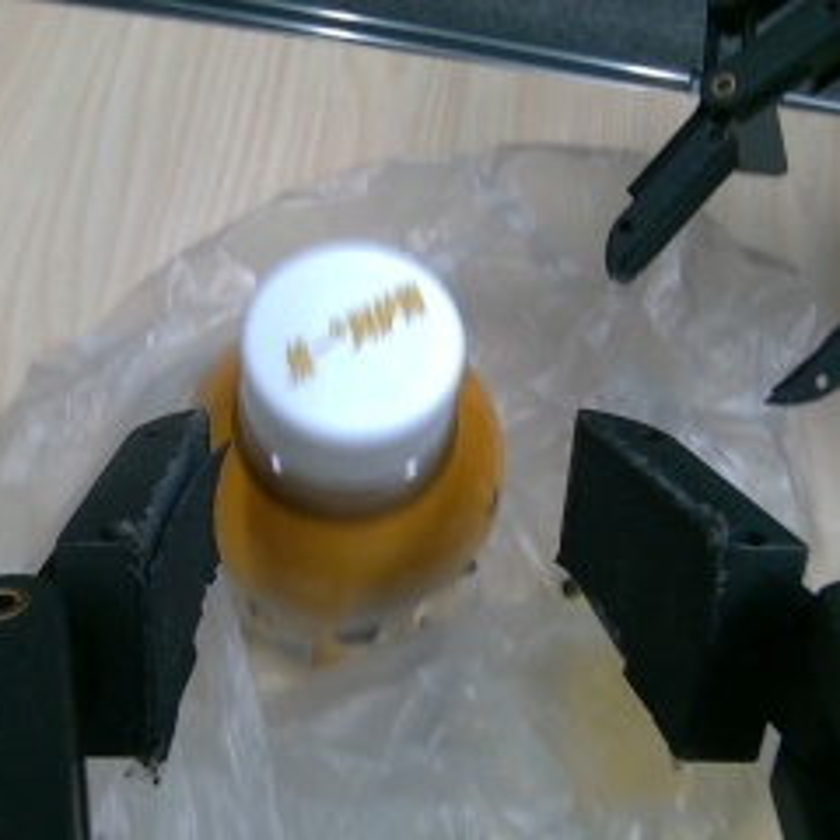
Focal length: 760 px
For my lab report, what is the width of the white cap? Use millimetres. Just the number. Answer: 28
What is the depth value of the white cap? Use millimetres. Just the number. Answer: 97
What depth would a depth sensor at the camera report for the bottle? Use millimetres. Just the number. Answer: 94
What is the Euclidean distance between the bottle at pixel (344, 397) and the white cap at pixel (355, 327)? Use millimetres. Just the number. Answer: 10
